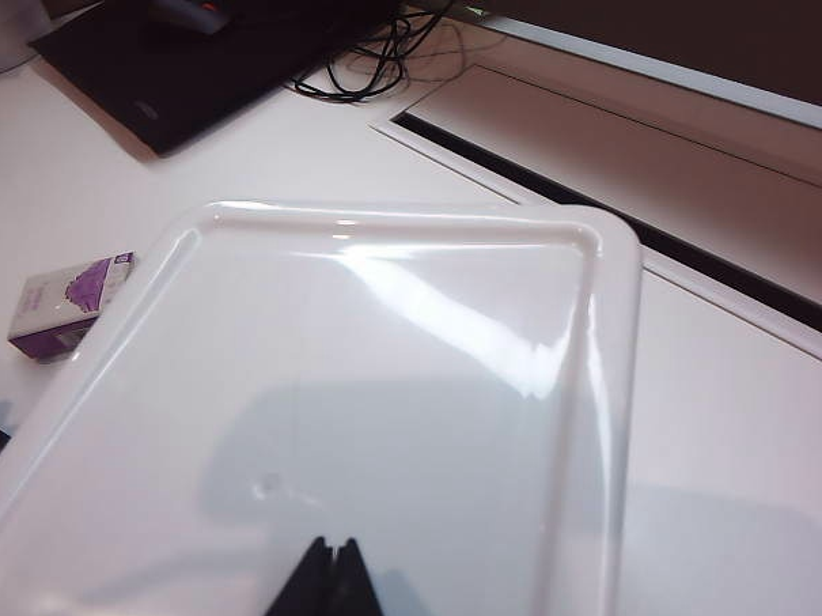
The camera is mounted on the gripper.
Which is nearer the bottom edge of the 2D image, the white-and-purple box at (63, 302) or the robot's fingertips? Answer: The robot's fingertips are closer to the bottom edge than the white-and-purple box at (63, 302).
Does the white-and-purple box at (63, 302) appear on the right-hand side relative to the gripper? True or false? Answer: false
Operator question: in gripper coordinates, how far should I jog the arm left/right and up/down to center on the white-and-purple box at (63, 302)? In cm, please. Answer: Shift 20.3 cm to the left and 10.9 cm down.
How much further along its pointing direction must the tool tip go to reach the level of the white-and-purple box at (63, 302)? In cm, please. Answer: Roughly 27.0 cm ahead of the tips.
